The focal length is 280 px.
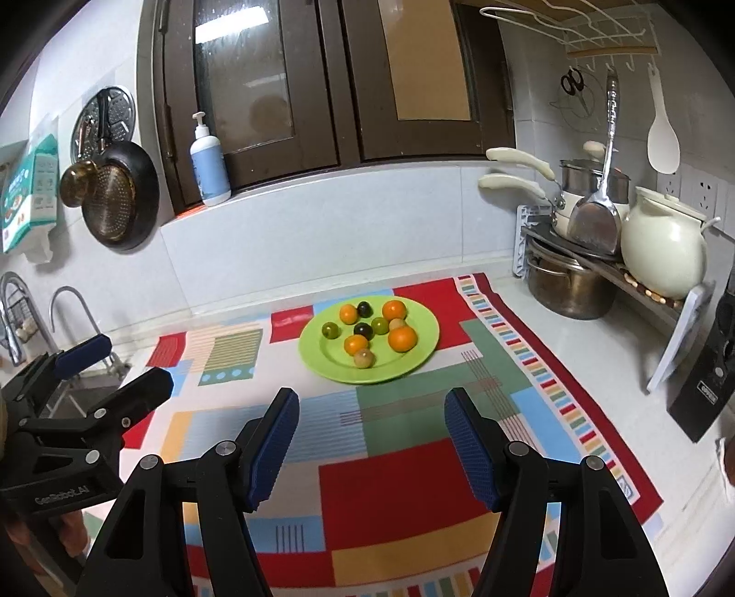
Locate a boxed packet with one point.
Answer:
[30, 193]

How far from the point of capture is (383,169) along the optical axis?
46.2 cm

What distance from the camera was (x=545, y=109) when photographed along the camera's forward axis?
391 mm

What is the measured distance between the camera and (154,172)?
0.351 meters

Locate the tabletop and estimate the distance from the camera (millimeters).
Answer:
[551, 321], 432 millimeters

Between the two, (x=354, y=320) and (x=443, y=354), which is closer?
(x=443, y=354)

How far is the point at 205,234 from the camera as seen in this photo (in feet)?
1.473

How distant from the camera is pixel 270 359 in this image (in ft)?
1.452

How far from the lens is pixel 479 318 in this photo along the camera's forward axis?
0.468m

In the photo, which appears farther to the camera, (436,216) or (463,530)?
(436,216)

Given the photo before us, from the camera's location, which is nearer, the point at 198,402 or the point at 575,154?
the point at 198,402

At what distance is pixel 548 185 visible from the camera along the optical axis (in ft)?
1.600

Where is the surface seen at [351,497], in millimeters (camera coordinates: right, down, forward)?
(-20, 181, 241)

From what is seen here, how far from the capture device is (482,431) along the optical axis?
82 mm

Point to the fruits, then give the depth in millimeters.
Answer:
[367, 331], 440 millimeters

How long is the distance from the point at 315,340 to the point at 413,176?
334 millimetres

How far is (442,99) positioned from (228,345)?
2.161 ft

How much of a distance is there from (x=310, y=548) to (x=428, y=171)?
0.571 meters

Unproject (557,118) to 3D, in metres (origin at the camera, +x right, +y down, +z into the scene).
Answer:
(0.400, -0.425, 0.396)

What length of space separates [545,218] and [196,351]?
76.4 centimetres
